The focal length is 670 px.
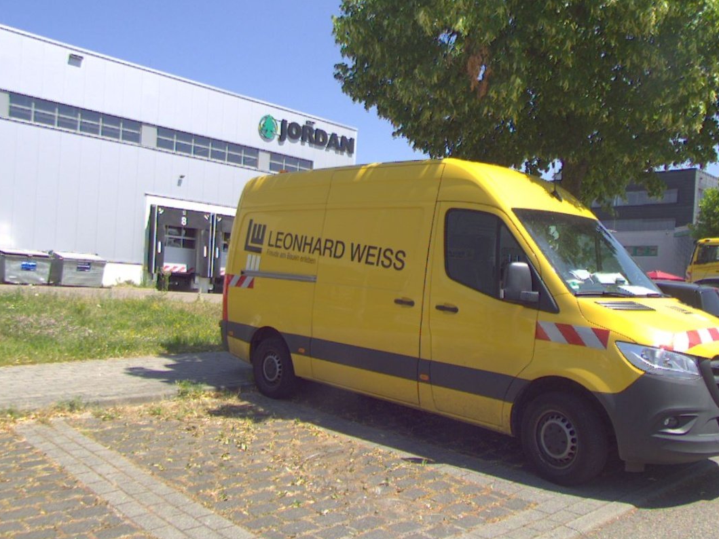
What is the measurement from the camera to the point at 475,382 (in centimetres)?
572

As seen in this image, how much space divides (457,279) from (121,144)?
3136 centimetres

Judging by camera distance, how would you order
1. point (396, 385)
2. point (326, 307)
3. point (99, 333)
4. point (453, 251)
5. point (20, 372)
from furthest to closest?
1. point (99, 333)
2. point (20, 372)
3. point (326, 307)
4. point (396, 385)
5. point (453, 251)

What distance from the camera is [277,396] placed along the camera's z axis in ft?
25.0

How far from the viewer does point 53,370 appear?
7912mm

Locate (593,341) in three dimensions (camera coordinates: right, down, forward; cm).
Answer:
(171, 51, 503)

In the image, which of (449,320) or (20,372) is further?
(20,372)

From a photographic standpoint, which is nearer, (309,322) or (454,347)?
(454,347)

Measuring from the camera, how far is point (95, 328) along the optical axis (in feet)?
31.8

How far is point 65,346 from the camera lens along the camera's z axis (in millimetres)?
9204

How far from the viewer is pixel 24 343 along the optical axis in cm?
926

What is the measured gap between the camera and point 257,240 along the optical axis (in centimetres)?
812

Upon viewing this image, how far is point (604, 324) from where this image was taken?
5.36 metres

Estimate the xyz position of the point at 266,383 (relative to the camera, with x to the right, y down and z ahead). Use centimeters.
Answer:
(-109, 128, 781)

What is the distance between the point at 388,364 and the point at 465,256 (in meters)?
1.28

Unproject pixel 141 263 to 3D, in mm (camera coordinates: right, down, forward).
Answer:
(-11384, -331, 34702)

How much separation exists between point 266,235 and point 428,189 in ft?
8.01

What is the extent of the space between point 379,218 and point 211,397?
264cm

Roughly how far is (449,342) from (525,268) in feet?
3.34

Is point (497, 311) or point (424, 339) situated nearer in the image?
point (497, 311)

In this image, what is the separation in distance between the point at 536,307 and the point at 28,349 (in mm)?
6866

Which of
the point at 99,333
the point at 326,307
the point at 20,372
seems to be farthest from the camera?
the point at 99,333

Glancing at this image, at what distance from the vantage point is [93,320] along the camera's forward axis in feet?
37.8
